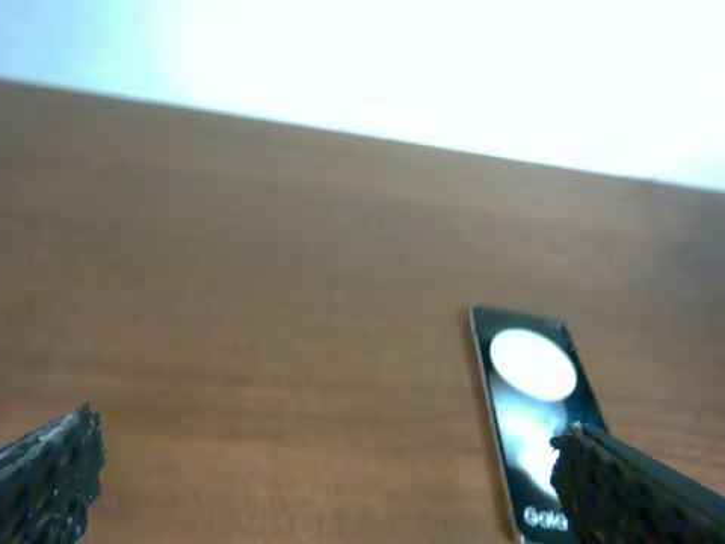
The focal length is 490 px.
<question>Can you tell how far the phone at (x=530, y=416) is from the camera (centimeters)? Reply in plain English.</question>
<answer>In this image, the depth of the phone at (x=530, y=416) is roughly 29.0 centimeters.</answer>
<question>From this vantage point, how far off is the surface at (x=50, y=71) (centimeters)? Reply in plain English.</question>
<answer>Measured from the camera, the surface at (x=50, y=71) is 52.2 centimeters away.</answer>
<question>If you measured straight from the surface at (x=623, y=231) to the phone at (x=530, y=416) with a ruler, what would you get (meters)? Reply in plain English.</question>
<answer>The Euclidean distance from the surface at (x=623, y=231) to the phone at (x=530, y=416) measures 0.312 meters.</answer>
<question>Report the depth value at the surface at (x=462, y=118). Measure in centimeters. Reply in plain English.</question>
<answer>The range from the camera to the surface at (x=462, y=118) is 59.0 centimeters.</answer>
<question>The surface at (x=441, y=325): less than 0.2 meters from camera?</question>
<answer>no</answer>
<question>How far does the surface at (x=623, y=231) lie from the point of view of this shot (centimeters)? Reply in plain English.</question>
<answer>In camera coordinates, the surface at (x=623, y=231) has a depth of 51.8 centimeters.</answer>
